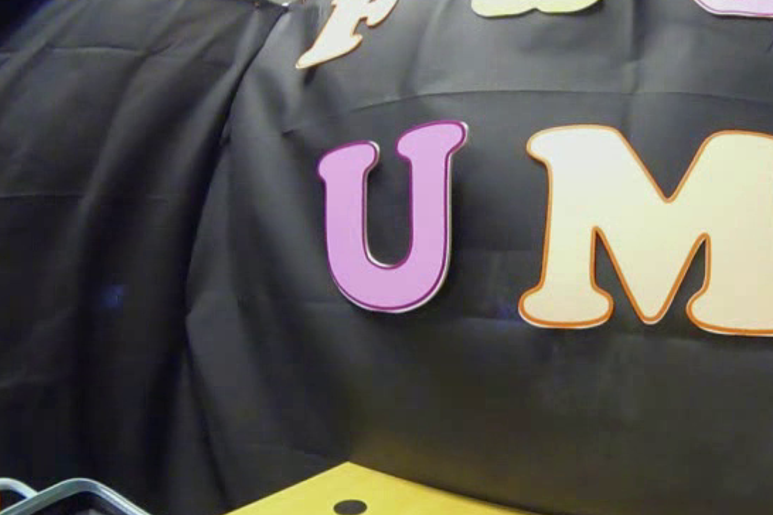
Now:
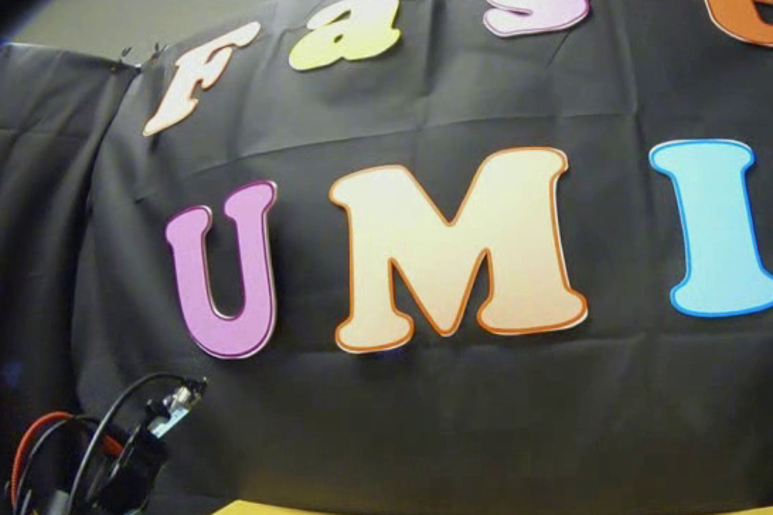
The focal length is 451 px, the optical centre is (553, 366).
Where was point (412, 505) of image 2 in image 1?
[556, 500]
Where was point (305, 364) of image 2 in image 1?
[468, 329]
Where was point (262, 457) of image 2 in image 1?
[389, 422]
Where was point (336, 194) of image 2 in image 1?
[534, 147]
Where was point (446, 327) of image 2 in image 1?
[651, 314]
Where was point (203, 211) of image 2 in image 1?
[369, 147]
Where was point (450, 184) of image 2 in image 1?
[667, 157]
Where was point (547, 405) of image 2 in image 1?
[741, 416]
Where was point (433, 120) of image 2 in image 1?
[646, 87]
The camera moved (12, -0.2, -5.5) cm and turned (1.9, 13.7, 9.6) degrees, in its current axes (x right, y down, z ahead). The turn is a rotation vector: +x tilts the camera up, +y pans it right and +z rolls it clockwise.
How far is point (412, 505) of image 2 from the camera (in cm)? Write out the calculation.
In image 1: (556, 500)
Lens distortion: too large to triangulate
Depth by eye: about 66.8 cm
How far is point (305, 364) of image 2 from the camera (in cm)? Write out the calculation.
In image 1: (468, 329)
Lens distortion: too large to triangulate
Depth by eye: about 61.0 cm
